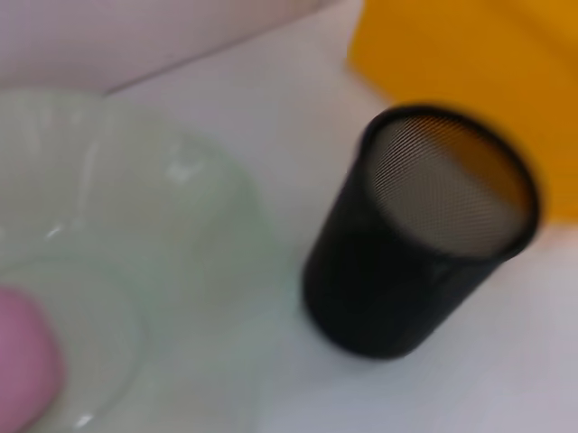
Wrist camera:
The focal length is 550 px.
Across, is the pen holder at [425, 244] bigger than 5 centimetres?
Yep

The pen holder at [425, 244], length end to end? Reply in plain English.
around 12.9 centimetres

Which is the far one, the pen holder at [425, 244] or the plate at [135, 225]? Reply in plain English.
That's the plate.

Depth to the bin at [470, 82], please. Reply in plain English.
35.0 centimetres from the camera.

